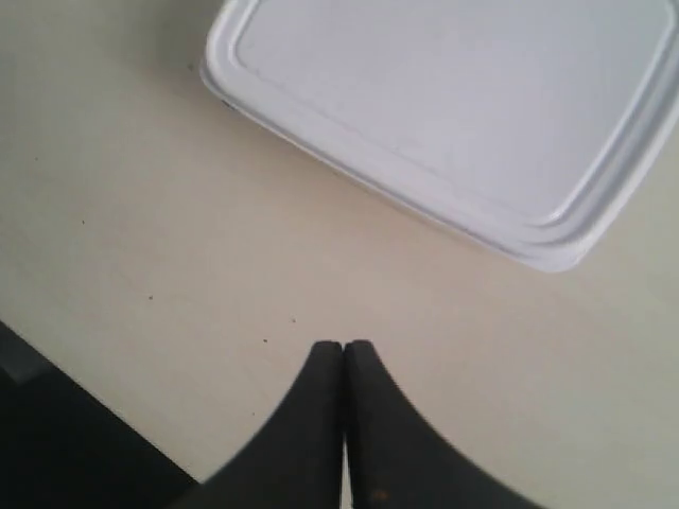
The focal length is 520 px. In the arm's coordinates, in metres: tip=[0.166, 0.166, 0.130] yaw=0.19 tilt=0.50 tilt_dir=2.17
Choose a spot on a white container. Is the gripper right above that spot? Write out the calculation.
White container: at (512, 119)
Going straight down, the gripper lands at: (396, 331)
Offset right in the picture ≈ 0.049 m
Offset up in the picture ≈ 0.087 m
Picture right, in the arm's axes = (cos(yaw), sin(yaw)) = (cos(0.19), sin(0.19)) = (0.982, 0.189)
Picture up, in the arm's axes = (-sin(yaw), cos(yaw)) = (-0.189, 0.982)
Move = offset right × picture right + offset up × picture up = 0.049 × (0.982, 0.189) + 0.087 × (-0.189, 0.982) = (0.032, 0.095) m
New position = tip + move = (0.166, 0.166) + (0.032, 0.095) = (0.198, 0.261) m
Distance to move = √(0.032² + 0.095²) = 0.100 m
Lined up (within 0.02 m)? 0.100 ≥ 0.02, so no
